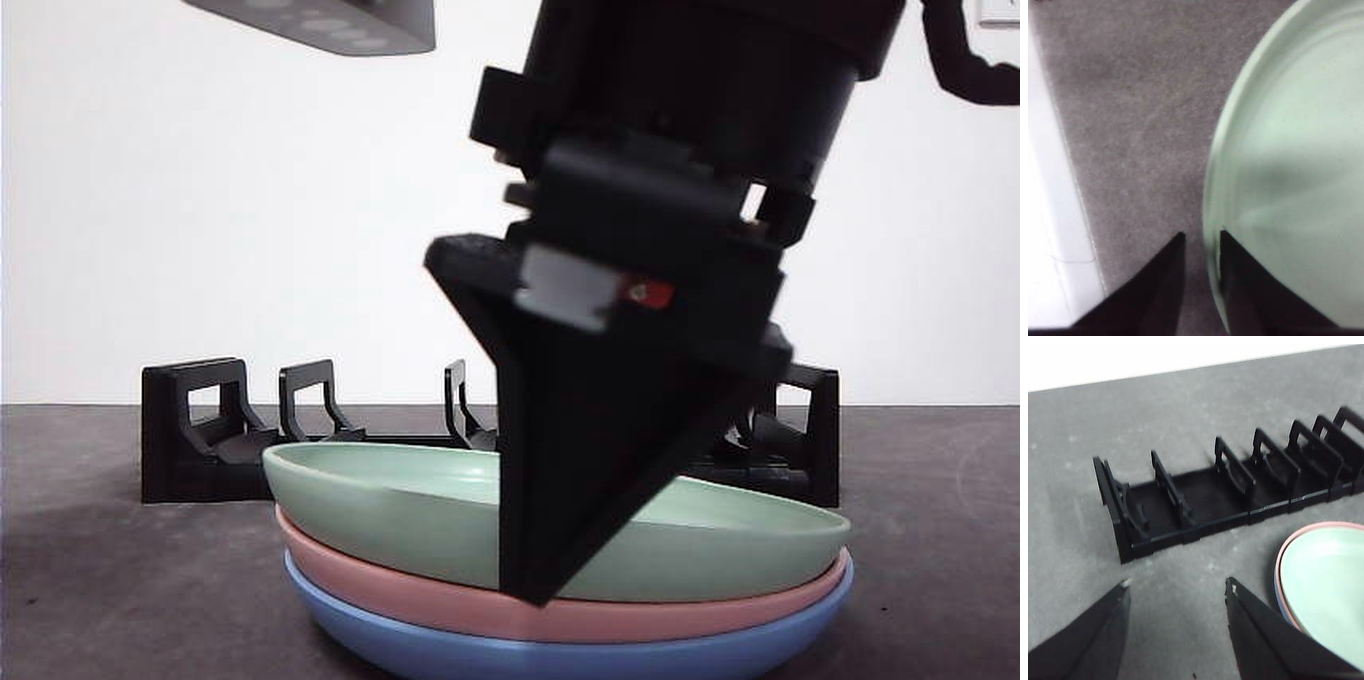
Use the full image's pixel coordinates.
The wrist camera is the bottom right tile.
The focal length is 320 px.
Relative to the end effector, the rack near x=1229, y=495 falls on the right.
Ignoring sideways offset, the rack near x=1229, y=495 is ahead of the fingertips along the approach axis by 0.336 meters.
